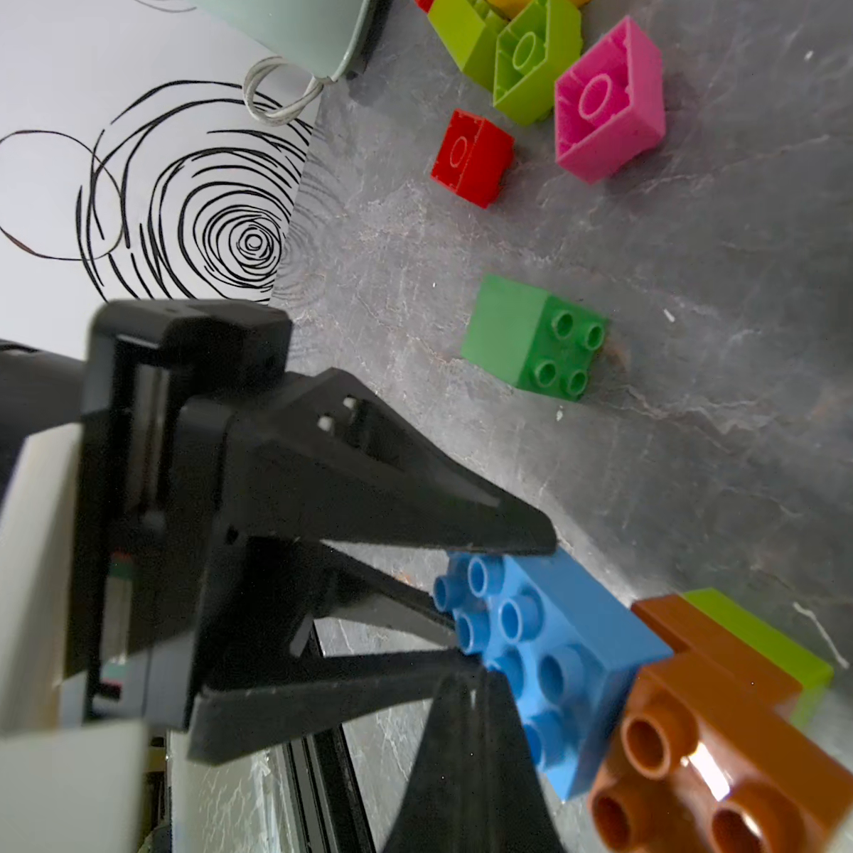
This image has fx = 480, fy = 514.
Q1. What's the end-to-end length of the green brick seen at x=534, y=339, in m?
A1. Measured along its longest side, the green brick seen at x=534, y=339 is about 0.048 metres.

